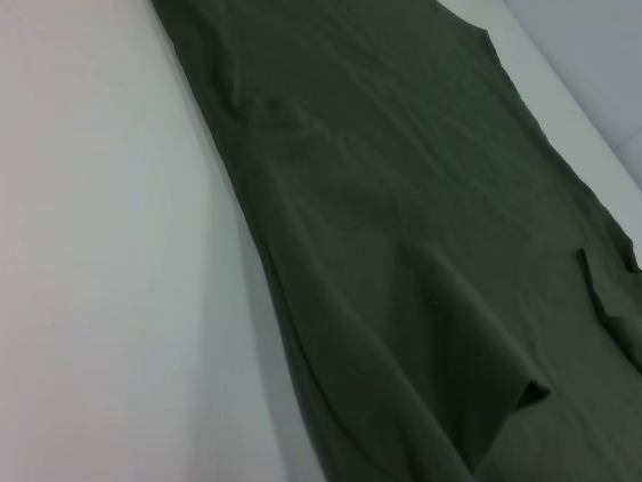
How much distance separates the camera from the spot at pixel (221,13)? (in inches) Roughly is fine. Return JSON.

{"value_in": 15}

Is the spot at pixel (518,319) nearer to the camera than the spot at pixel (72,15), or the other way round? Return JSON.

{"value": "spot at pixel (72,15)"}

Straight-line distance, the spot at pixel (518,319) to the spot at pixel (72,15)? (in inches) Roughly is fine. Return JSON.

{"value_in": 11}

